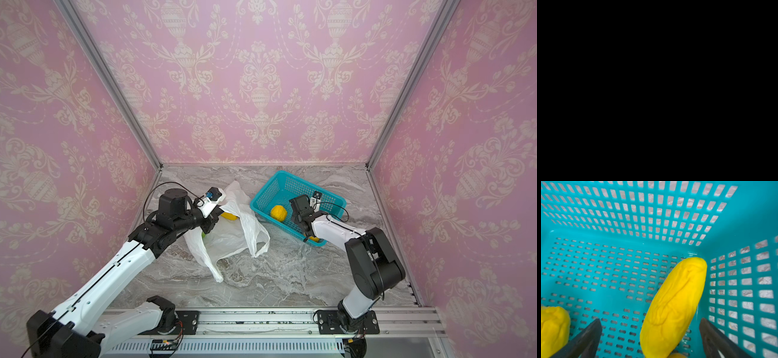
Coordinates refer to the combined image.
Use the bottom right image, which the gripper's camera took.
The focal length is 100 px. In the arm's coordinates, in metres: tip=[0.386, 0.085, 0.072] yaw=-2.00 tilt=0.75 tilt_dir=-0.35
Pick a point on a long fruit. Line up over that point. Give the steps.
Long fruit: pixel (674, 300)
Where the gripper would land: (649, 321)
Offset right in the image ≈ 0.028 m
Offset up in the image ≈ 0.019 m
Image right, in the arm's axes = (cos(yaw), sin(yaw)) = (cos(-2.00), sin(-2.00)) = (-0.416, -0.909)
Image up, in the arm's axes = (-sin(yaw), cos(yaw)) = (0.909, -0.416)
Move = offset right * image right + offset up * image up = 0.028 * (-0.416, -0.909) + 0.019 * (0.909, -0.416) = (0.006, -0.033) m
New position = tip + move = (0.386, 0.085) + (0.006, -0.033) = (0.392, 0.052) m
Distance to move = sqrt(0.006^2 + (-0.033)^2) = 0.034 m
Lined up to begin with (within 0.02 m)? 0.034 >= 0.02, so no
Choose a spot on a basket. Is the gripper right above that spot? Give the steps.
Basket: pixel (737, 219)
Where the gripper would land: (649, 321)
Offset right in the image ≈ 0.094 m
Offset up in the image ≈ 0.097 m
Image right, in the arm's axes = (cos(yaw), sin(yaw)) = (cos(-2.00), sin(-2.00)) = (-0.416, -0.909)
Image up, in the arm's axes = (-sin(yaw), cos(yaw)) = (0.909, -0.416)
Move = offset right * image right + offset up * image up = 0.094 * (-0.416, -0.909) + 0.097 * (0.909, -0.416) = (0.049, -0.126) m
New position = tip + move = (0.386, 0.085) + (0.049, -0.126) = (0.435, -0.041) m
Distance to move = sqrt(0.049^2 + (-0.126)^2) = 0.135 m
Lined up (within 0.02 m)? 0.135 >= 0.02, so no
